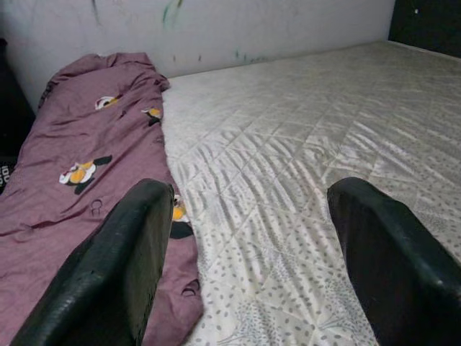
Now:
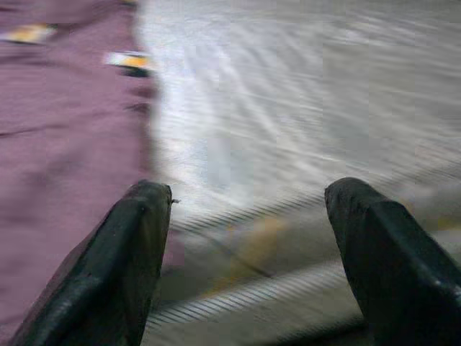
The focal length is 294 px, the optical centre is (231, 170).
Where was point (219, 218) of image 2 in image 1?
out of view
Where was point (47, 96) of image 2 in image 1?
hidden
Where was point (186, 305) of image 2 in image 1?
out of view
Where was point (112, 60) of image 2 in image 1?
hidden
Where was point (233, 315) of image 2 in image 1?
out of view
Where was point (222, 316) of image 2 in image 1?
out of view
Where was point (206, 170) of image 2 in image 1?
out of view
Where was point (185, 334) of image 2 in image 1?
out of view
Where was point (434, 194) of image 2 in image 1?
out of view
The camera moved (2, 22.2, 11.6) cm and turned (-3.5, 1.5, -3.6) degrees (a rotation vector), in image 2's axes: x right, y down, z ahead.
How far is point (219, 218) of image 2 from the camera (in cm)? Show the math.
In image 1: out of view, so can't triangulate
Depth ≈ 24.1 cm
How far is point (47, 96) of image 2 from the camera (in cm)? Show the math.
In image 1: hidden, so can't triangulate
Depth ≈ 38.4 cm
